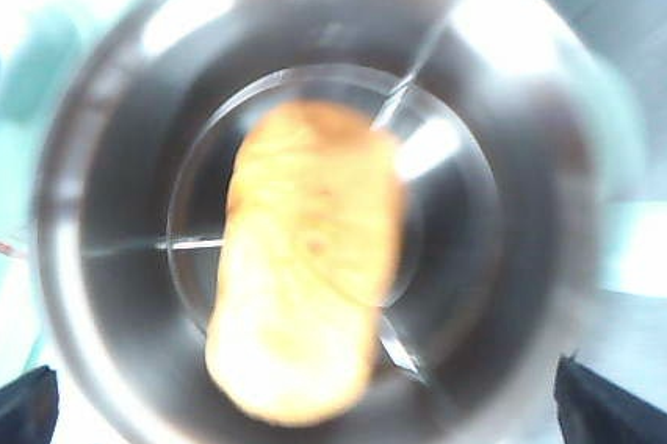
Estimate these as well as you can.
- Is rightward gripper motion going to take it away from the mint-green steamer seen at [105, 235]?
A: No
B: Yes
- B
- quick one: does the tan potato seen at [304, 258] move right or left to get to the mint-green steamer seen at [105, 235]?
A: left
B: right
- A
